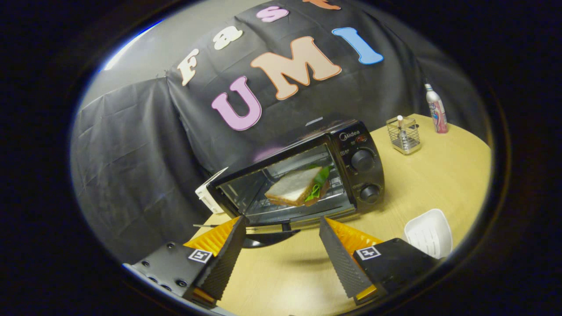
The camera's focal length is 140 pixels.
The camera's distance to the sandwich at (298, 186) comes out to 0.272 m.
The camera's distance to the surface at (304, 187) comes out to 0.263 m.
The camera's distance to the black toaster oven at (351, 149) comes out to 0.187 m.
The camera's distance to the surface at (319, 131) comes out to 0.212 m.
The camera's distance to the surface at (215, 187) comes out to 0.270 m.
The camera's distance to the surface at (376, 244) comes out to 0.075 m.
Looking through the camera, the surface at (361, 192) is about 0.214 m away.
Measured point to point, the surface at (184, 155) and the sandwich at (298, 186) are 0.899 m apart.
